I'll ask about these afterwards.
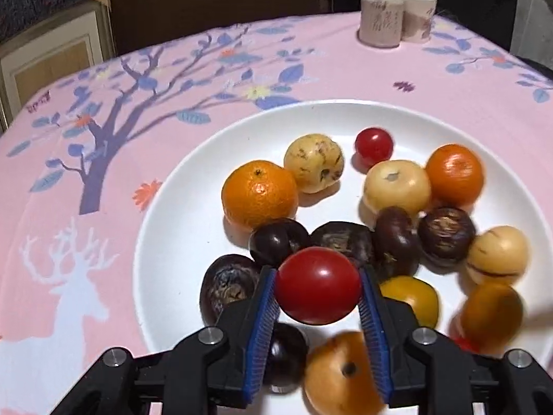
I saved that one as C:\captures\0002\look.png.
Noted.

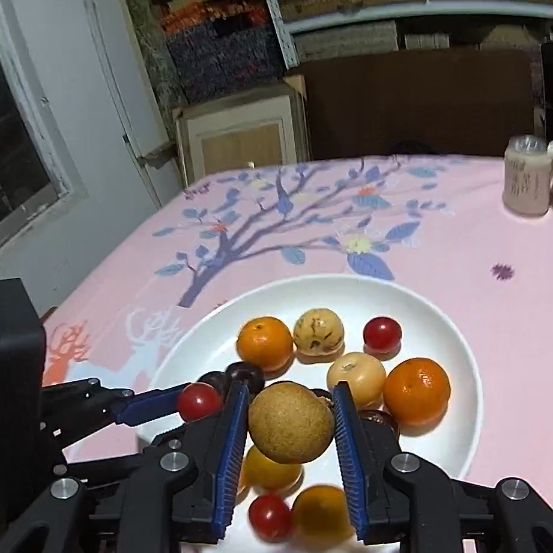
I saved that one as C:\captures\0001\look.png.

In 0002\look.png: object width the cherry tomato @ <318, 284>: 2.9 cm
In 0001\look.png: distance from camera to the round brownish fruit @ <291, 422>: 10.7 cm
